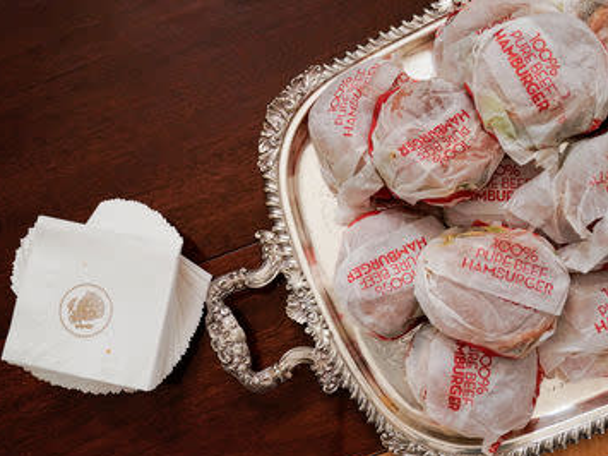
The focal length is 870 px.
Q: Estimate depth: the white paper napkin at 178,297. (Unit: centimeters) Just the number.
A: 73.9
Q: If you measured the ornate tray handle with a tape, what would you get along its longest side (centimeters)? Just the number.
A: 12.8
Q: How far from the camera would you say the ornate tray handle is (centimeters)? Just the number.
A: 71.8
